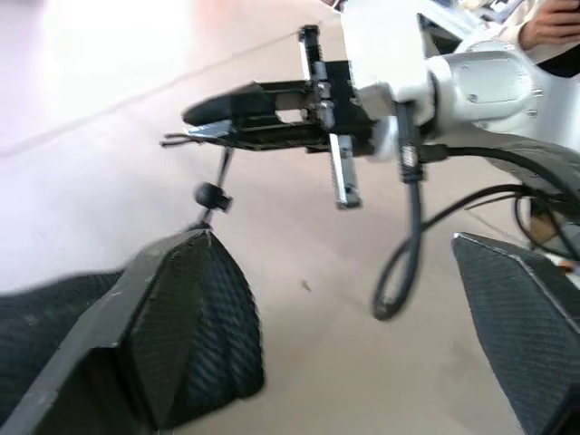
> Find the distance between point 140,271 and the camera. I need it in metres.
0.073 m
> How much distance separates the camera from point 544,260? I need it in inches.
2.9 in
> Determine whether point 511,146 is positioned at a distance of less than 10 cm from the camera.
no
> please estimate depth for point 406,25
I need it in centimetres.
14.2 cm
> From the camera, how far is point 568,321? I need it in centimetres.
6.1 cm
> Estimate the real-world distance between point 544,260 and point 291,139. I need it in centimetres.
16.2 cm
